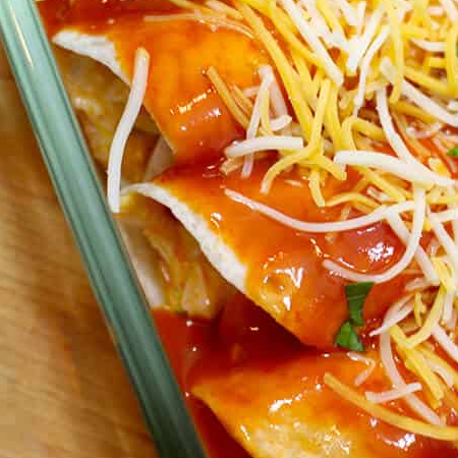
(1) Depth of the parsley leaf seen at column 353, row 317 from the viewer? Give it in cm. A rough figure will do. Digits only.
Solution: 32
